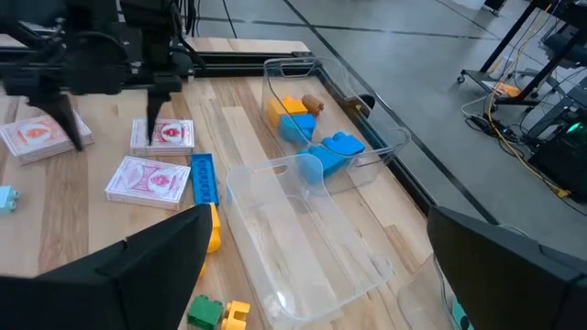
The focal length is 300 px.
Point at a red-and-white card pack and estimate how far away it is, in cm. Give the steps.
Position in the image: (148, 182)
Opposite edges: (112, 177), (184, 189)
Size in pixels = √((184 − 112)² + (189 − 177)²) = 73 px
Physical size ≈ 9.4 cm
Distance = focal length × physical size / size in pixels = 300 × 9.4 / 73 = 38.6 cm
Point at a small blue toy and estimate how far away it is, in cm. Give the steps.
Position in the image: (203, 164)
Opposite edges: (192, 181), (215, 179)
Size in pixels = √((215 − 192)² + (181 − 179)²) = 23 px
Physical size ≈ 3.3 cm
Distance = focal length × physical size / size in pixels = 300 × 3.3 / 23 = 43.0 cm
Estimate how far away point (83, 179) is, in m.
0.41
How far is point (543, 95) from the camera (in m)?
3.25
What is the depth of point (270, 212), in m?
0.44
